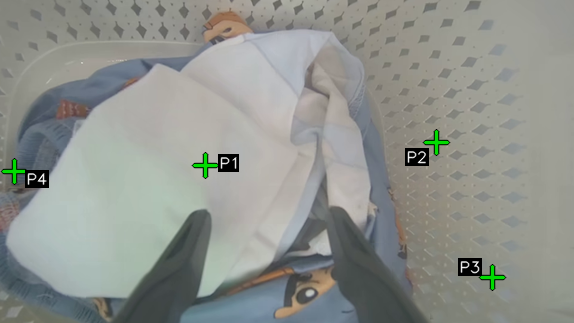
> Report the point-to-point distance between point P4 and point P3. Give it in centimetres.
26.3 centimeters
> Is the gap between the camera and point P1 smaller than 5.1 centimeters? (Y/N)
N
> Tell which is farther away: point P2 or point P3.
point P2
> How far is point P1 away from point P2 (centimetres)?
14.4 centimeters
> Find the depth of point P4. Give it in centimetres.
14.7 centimeters
